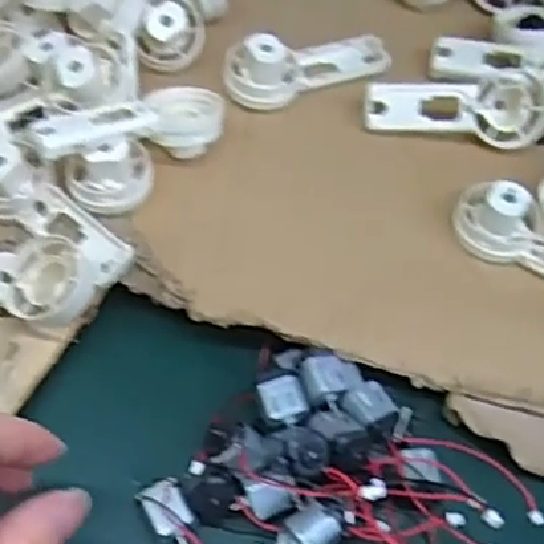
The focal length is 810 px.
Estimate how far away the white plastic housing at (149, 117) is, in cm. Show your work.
Opposite edges: (27, 126), (222, 124)
True span ~ 9.4 cm
Span in the image = sqrt((222 - 27)**2 + (126 - 124)**2) = 195 px
Distance from the camera = focal length * true span / span in the image = 810 * 9.4 / 195 = 39.0 cm
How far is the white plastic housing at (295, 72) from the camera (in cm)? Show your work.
Opposite edges: (223, 67), (389, 67)
True span ~ 8.9 cm
Span in the image = 389 - 223 = 166 px
Distance from the camera = focal length * true span / span in the image = 810 * 8.9 / 166 = 43.4 cm
